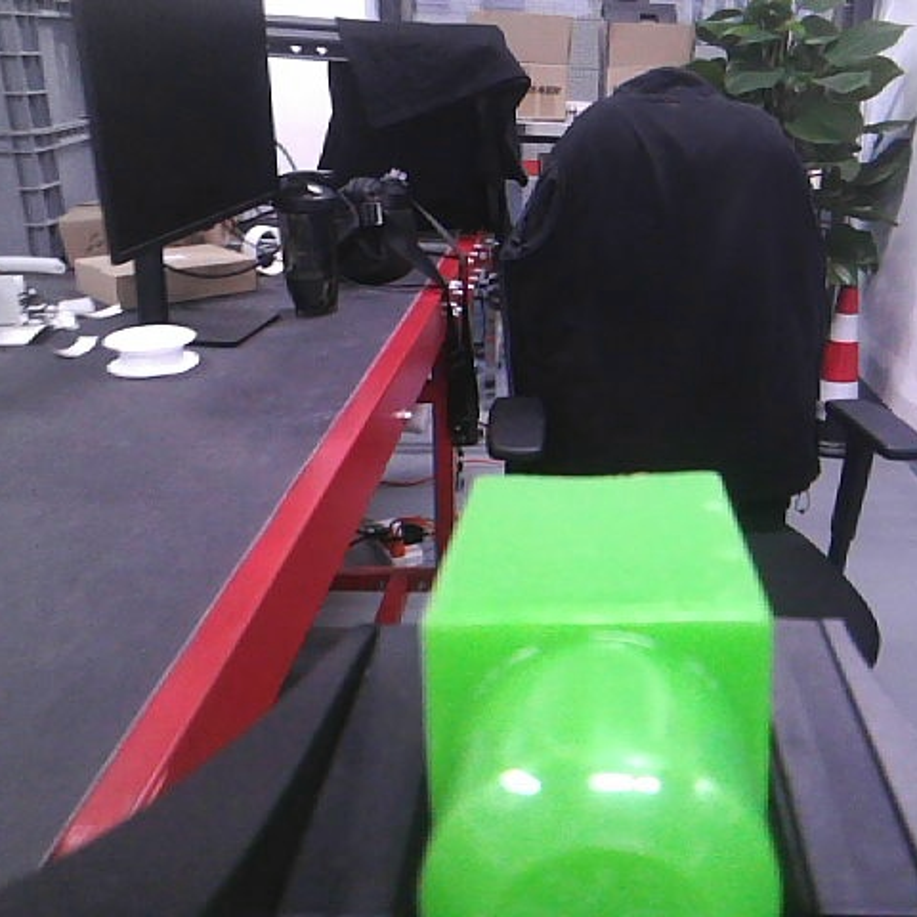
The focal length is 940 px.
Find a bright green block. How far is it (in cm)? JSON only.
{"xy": [602, 744], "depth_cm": 7.4}
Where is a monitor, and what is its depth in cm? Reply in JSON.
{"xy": [172, 132], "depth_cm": 132.8}
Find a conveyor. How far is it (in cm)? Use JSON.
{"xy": [127, 478], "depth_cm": 93.5}
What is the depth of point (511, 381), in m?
1.66
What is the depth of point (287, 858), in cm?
7.9
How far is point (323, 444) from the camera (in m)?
1.04
